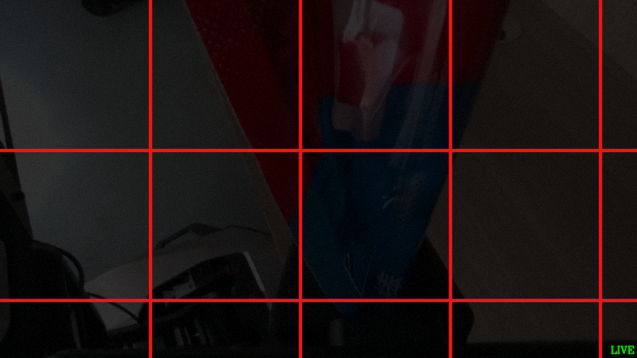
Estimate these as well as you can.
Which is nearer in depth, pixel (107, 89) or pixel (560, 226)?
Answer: Pixel (560, 226)
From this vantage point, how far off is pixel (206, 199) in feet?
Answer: 4.1 feet
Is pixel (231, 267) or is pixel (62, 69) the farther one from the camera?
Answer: Pixel (62, 69)
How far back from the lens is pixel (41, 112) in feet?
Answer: 5.0 feet
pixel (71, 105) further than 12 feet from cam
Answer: No
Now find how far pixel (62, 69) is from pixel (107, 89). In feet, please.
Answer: 1.1 feet
